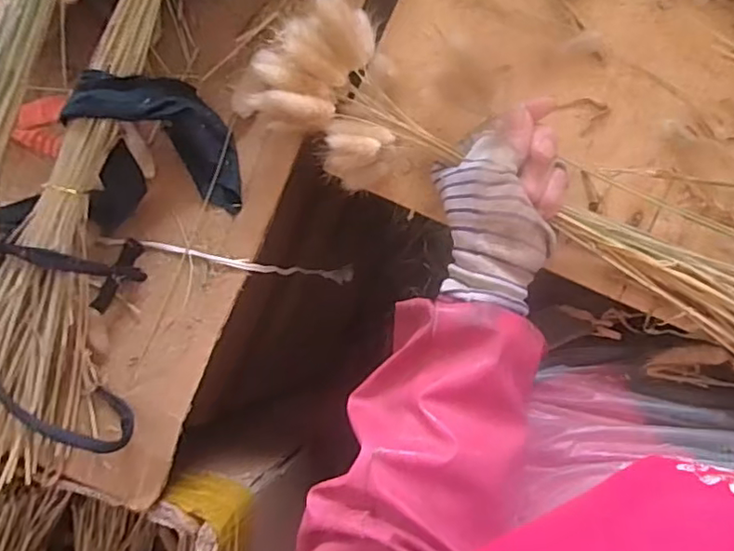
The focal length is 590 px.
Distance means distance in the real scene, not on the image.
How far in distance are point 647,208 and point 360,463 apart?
0.822ft

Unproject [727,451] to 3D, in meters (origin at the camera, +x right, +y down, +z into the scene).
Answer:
(0.238, 0.117, 0.363)

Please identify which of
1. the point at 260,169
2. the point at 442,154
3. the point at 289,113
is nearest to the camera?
the point at 289,113

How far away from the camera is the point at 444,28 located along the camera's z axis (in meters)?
0.412

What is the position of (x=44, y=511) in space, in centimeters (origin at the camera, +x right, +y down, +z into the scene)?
(-27.4, 20.3, 55.8)

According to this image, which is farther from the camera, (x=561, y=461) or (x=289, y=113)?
(x=561, y=461)

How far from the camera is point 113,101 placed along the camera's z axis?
354 mm

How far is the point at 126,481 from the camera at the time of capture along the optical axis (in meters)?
0.428

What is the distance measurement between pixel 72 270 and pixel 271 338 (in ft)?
0.881

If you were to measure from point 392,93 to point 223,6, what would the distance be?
5.94 inches

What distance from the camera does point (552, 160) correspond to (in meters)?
0.353

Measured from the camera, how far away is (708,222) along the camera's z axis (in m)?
0.367

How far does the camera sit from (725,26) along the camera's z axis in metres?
0.366

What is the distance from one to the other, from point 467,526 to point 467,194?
19.0cm

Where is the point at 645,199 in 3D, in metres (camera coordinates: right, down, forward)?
(0.191, -0.052, 0.379)

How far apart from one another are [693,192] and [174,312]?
1.181ft

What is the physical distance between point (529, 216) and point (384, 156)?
101 millimetres

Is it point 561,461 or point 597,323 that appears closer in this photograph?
point 561,461

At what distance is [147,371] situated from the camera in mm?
418

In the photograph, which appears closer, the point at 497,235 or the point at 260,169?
the point at 497,235

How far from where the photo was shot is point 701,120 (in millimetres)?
367

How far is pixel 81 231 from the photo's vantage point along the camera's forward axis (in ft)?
1.274

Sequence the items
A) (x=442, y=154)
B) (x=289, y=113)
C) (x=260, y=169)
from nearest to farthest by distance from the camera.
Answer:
(x=289, y=113) → (x=442, y=154) → (x=260, y=169)
